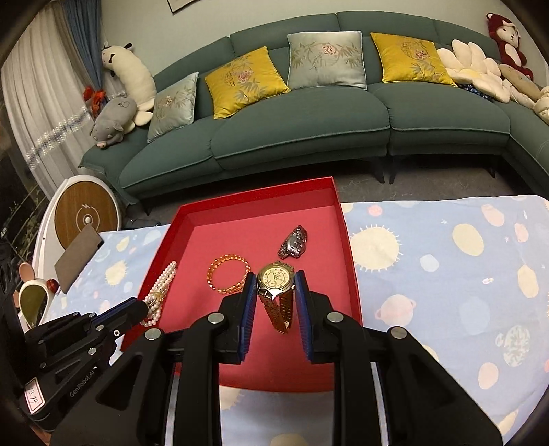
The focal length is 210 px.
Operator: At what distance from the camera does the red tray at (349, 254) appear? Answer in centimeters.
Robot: 18.3cm.
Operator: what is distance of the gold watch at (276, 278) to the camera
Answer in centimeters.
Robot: 12.2cm.
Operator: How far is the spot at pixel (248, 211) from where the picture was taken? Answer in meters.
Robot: 0.315m.
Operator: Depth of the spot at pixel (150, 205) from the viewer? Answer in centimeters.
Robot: 132.4cm.
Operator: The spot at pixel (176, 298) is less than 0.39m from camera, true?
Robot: Yes.
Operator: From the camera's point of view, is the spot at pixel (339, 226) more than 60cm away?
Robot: No.
